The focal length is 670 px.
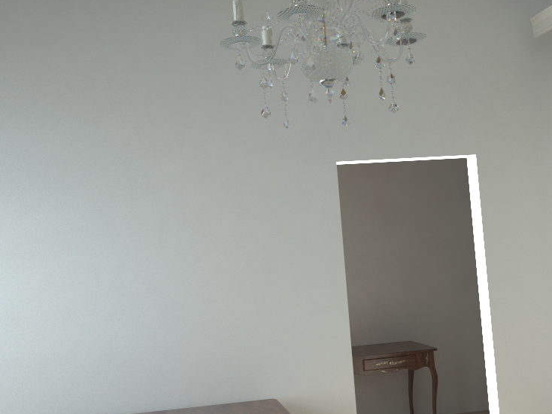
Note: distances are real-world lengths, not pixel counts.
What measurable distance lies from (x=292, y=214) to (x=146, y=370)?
123 centimetres

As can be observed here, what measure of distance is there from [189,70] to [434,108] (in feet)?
5.01

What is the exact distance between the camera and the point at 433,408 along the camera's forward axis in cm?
517

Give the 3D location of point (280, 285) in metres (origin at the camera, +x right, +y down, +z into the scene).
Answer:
(0.02, 0.46, 3.90)

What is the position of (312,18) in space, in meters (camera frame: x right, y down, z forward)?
(0.10, -0.51, 1.83)

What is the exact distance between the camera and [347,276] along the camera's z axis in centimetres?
567

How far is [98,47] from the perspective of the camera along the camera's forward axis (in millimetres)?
3821

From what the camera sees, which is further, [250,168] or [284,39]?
[250,168]

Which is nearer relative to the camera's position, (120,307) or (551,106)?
(120,307)

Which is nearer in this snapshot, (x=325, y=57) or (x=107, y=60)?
(x=325, y=57)

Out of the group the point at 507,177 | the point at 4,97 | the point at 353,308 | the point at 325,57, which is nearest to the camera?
the point at 325,57

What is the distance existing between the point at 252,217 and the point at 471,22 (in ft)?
6.16

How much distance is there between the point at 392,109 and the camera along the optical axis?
6.79 ft

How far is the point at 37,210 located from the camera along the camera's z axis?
368 cm

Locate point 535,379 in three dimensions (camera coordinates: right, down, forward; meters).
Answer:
(1.60, 1.07, 4.16)

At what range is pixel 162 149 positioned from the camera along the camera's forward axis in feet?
12.6

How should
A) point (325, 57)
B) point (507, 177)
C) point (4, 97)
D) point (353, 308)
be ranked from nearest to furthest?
1. point (325, 57)
2. point (4, 97)
3. point (507, 177)
4. point (353, 308)

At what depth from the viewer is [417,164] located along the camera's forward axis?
5.88m

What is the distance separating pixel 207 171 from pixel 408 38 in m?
2.01

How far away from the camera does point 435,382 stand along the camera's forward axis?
17.0 ft

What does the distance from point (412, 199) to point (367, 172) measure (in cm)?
47

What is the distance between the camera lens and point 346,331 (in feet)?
13.0

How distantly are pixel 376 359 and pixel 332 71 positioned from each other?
3.52 metres
